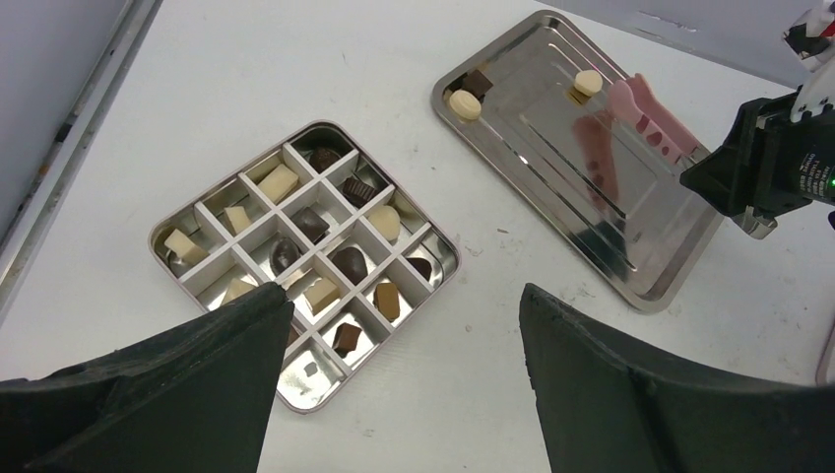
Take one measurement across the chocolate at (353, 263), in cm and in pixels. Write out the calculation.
Real span ≈ 3.1 cm
Opposite edges: (340, 250), (365, 276)
Span in pixels = sqrt((365 - 340)^2 + (276 - 250)^2) = 36 px
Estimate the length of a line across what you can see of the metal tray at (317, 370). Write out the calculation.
Real span ≈ 18.3 cm
Opposite edges: (231, 175), (385, 340)
Span in pixels = sqrt((385 - 231)^2 + (340 - 175)^2) = 226 px
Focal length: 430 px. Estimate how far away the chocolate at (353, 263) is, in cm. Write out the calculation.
Distance from the camera = focal length * real span / span in pixels = 430 * 3.1 / 36 = 37.0 cm
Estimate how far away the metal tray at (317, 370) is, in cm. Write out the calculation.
Distance from the camera = focal length * real span / span in pixels = 430 * 18.3 / 226 = 34.8 cm
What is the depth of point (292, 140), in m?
0.368
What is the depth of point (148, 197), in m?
0.371
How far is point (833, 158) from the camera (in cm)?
30.0
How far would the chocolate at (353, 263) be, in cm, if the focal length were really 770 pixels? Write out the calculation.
Distance from the camera = focal length * real span / span in pixels = 770 * 3.1 / 36 = 66.3 cm
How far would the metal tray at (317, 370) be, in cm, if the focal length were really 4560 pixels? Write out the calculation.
Distance from the camera = focal length * real span / span in pixels = 4560 * 18.3 / 226 = 369.2 cm
